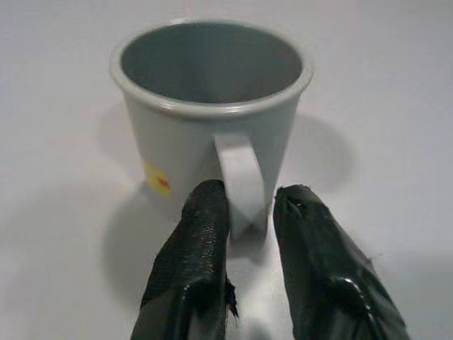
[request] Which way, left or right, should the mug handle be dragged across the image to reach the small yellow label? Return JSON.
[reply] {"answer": "left"}
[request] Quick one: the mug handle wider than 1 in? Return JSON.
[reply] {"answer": false}
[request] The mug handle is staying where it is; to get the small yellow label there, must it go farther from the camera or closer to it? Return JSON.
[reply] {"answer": "closer"}
